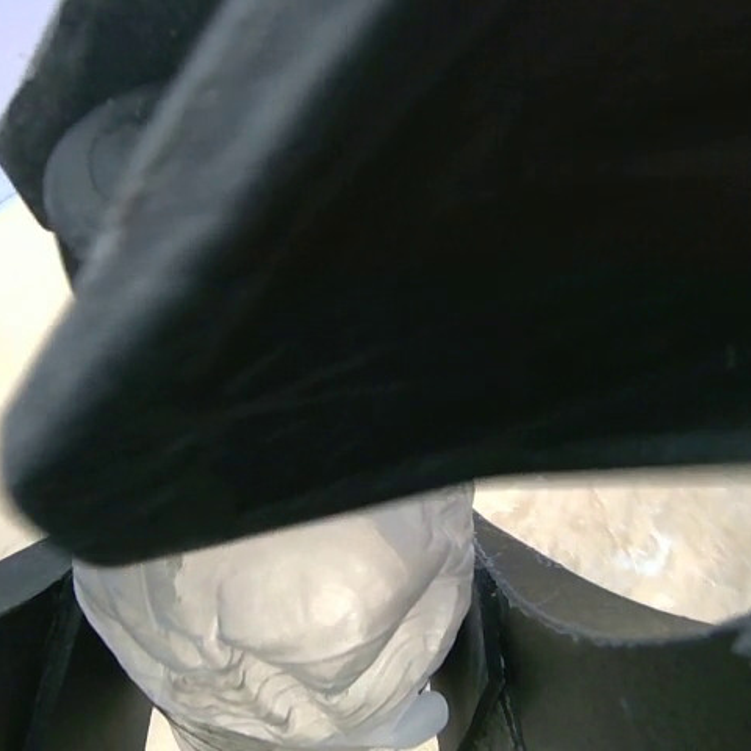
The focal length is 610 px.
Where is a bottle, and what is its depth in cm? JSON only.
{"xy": [302, 637], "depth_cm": 7.3}
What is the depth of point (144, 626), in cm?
7.8
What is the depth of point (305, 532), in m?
0.077
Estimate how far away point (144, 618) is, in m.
0.077
